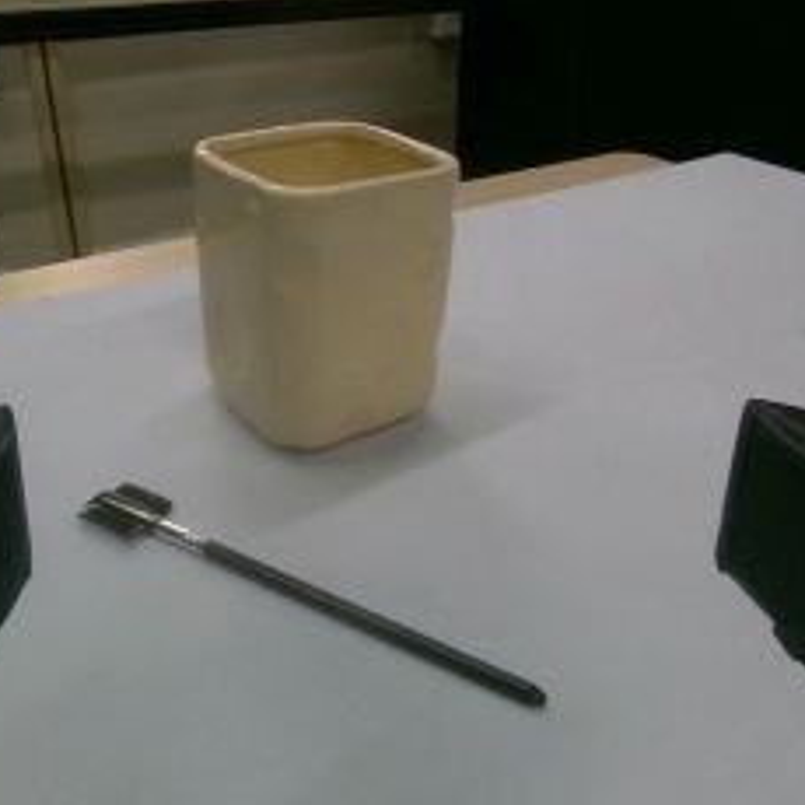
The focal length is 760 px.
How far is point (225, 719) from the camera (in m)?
0.206
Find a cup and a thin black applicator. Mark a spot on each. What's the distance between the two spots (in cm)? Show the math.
Cup: at (330, 281), depth ≈ 25.8 cm
Thin black applicator: at (309, 600), depth ≈ 23.9 cm
Offset across the image ≈ 10.3 cm
Depth offset = 25.8 − 23.9 = 1.9 cm
Distance = √(offset across the image² + depth offset²) = √(10.3² + 1.9²) = 10.5 cm
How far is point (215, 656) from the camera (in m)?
0.223
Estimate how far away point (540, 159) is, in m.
1.534
